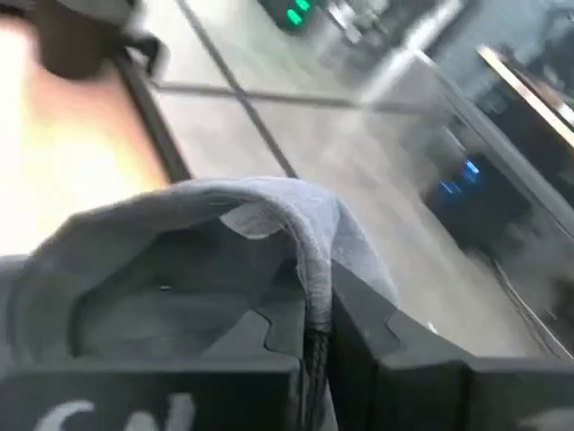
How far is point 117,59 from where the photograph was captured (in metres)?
0.474

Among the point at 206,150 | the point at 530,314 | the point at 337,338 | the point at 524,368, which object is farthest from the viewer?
the point at 530,314

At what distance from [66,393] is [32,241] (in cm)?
33.8

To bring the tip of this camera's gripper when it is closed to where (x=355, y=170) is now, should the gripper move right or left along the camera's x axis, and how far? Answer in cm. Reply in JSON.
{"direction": "right", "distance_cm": 43.1}

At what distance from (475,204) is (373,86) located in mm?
1466

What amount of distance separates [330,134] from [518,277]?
5.855ft

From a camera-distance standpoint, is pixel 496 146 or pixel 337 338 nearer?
pixel 337 338

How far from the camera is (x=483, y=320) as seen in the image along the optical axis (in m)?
2.326

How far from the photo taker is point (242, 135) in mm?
2034

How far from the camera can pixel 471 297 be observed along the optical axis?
240.4 centimetres

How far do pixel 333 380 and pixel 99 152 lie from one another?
40.3 cm

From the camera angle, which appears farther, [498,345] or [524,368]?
[498,345]

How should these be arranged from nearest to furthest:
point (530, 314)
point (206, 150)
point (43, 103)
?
point (43, 103) → point (206, 150) → point (530, 314)

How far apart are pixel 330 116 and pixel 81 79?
7.971 ft

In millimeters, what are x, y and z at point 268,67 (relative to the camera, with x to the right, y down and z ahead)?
(-131, -1021, 2660)

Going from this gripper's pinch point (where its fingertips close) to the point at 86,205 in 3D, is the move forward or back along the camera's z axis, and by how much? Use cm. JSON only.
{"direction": "forward", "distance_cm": 24.9}

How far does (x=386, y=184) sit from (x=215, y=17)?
167.0cm

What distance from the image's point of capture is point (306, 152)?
2.300m

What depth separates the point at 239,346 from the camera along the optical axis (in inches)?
2.36

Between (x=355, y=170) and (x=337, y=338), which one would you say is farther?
(x=355, y=170)

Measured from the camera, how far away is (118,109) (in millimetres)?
459

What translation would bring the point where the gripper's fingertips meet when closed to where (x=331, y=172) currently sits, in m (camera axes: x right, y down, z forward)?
(0.259, -0.272, 2.220)

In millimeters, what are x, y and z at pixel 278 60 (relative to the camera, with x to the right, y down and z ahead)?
(-69, -1129, 2809)

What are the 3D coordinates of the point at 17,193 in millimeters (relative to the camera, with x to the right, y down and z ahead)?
(-239, -20, 327)

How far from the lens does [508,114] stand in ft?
9.031

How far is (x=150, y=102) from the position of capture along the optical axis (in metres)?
0.473

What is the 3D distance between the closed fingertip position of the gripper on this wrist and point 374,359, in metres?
0.053
